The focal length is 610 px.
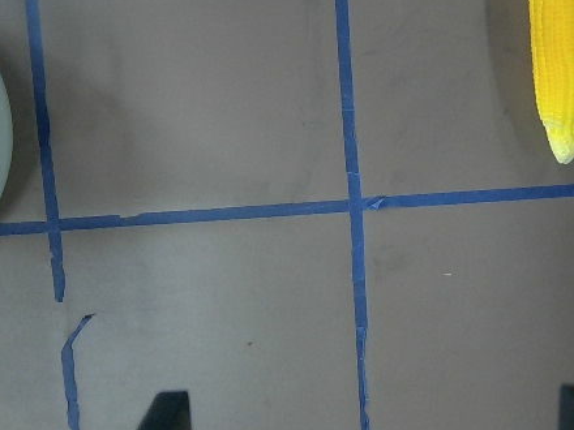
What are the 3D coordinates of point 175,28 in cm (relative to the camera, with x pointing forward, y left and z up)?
(47.1, 8.7, 14.6)

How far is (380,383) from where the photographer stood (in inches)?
19.77

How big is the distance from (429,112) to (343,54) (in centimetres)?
8.2

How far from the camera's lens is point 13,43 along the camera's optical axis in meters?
0.481

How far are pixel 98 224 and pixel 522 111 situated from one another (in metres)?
0.349

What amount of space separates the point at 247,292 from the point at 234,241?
0.043m

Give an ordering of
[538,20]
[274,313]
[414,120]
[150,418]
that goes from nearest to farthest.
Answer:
[150,418] < [538,20] < [414,120] < [274,313]

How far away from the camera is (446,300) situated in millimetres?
489

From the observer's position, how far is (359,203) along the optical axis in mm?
482

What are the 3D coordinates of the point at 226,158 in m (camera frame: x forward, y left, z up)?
(0.484, 0.048, 0.045)

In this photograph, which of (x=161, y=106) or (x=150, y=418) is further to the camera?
(x=161, y=106)

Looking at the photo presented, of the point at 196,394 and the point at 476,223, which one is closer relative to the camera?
the point at 476,223

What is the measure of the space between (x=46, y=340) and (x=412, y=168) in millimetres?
331

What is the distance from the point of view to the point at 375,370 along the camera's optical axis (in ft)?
1.643

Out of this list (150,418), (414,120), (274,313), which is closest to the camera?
(150,418)

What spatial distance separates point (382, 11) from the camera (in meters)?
0.459

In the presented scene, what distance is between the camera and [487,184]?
473 mm

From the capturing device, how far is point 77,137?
489mm

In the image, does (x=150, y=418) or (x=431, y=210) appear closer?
(x=150, y=418)

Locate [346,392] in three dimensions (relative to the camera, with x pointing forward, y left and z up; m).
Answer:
(0.505, -0.049, -0.147)

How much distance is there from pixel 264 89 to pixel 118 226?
0.161 m

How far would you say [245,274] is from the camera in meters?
0.496

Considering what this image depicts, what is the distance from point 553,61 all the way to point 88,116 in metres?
0.356
